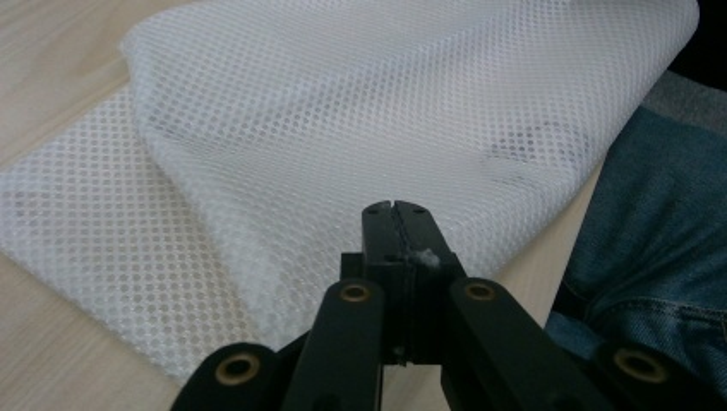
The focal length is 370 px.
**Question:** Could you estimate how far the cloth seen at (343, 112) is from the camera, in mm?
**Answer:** Looks like 186 millimetres.

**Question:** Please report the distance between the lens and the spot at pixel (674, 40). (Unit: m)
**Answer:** I'd estimate 0.204 metres.

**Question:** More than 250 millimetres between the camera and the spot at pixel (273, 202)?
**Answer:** no

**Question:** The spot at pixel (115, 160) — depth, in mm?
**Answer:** 159 millimetres or so.

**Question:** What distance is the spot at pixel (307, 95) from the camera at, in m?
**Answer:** Roughly 0.184 metres.

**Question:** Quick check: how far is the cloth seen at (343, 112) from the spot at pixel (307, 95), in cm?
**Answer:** 2.0 centimetres

